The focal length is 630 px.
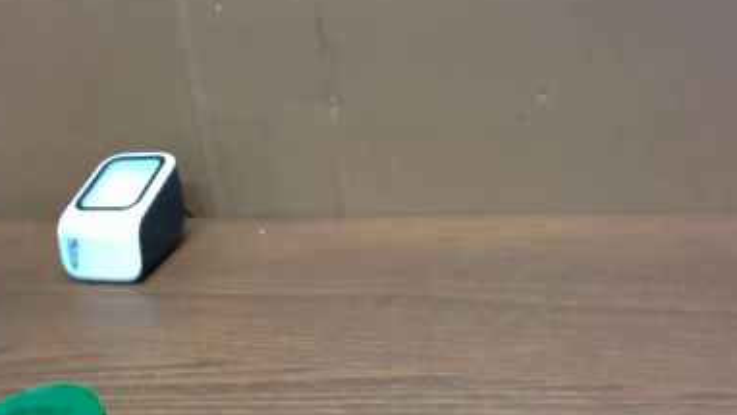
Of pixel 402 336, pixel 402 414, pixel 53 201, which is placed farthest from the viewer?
pixel 53 201

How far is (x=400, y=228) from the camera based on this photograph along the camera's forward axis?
621 millimetres

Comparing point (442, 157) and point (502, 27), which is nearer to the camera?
point (502, 27)

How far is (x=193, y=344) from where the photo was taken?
1.510 feet

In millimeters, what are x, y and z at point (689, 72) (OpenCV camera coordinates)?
(265, -111, 551)

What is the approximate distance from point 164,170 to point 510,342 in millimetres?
361

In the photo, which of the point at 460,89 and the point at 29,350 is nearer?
the point at 29,350

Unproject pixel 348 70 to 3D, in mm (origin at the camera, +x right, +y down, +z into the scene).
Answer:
(-21, -130, 605)

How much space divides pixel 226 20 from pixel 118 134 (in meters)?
0.189

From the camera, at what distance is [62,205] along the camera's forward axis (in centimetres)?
74.0

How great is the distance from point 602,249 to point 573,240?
0.096 feet

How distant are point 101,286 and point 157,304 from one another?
7.9cm

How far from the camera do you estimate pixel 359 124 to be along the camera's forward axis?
0.624 m

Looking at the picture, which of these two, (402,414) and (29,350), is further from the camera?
(29,350)

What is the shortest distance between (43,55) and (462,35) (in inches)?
17.68

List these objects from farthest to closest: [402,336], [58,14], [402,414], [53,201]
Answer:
[53,201], [58,14], [402,336], [402,414]

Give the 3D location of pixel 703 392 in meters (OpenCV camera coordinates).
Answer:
(0.192, 0.108, 0.374)

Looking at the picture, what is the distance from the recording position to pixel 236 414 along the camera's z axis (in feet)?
1.261

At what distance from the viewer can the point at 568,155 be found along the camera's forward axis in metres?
0.596

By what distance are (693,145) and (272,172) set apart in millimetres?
394

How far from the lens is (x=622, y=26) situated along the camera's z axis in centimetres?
54.7

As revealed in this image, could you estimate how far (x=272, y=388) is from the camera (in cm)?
40.5

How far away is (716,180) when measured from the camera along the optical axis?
0.579 meters
